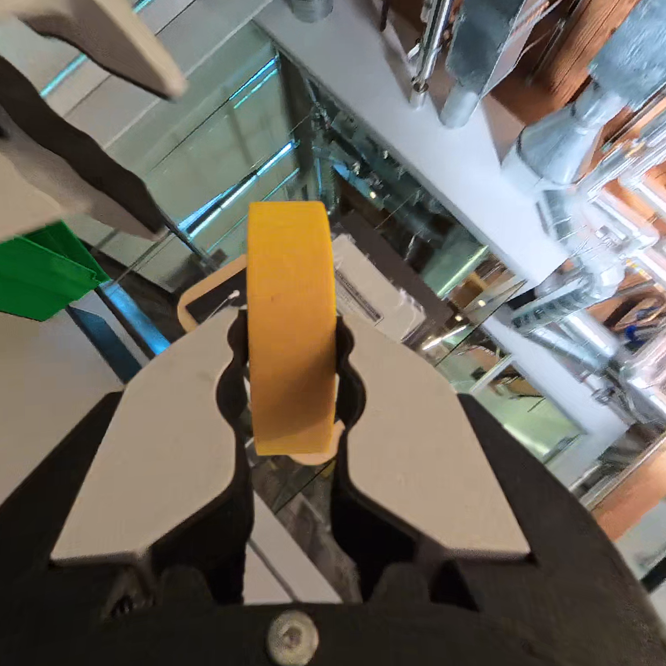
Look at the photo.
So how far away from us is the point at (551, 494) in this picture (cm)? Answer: 7 centimeters
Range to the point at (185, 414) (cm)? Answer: 9 centimeters
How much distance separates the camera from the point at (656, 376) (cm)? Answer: 327 centimeters
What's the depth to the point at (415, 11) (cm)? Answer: 329 centimeters
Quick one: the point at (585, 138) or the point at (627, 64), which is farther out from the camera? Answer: the point at (585, 138)
